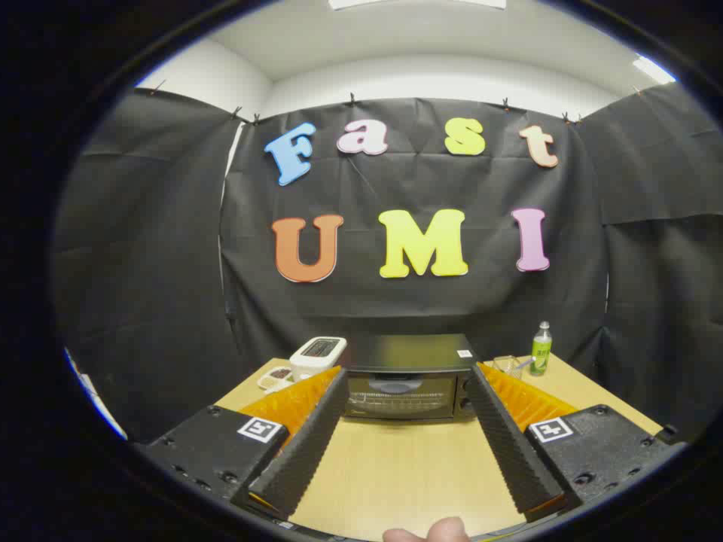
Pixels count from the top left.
Tell me if the spot at 318,354 is nearer to the camera than 250 millimetres. No
Need depth of the black toaster oven at 410,376 from the camera. Answer in millimeters. 408 millimetres
Looking at this photo, would you say the point at 458,126 is nearer to the camera than the green bottle at 541,348? No
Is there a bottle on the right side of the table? Yes, there is.
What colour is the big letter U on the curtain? The letter U is orange-brown.
how far is the green bottle at 541,348 from the spot at 318,354 in real life
Answer in millimeters. 605 millimetres
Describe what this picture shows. A fisheye view past two gripper jaws shows a black toaster oven on a light wooden table, with a bottle and other small items beside it and colourful letters on a black curtain behind.
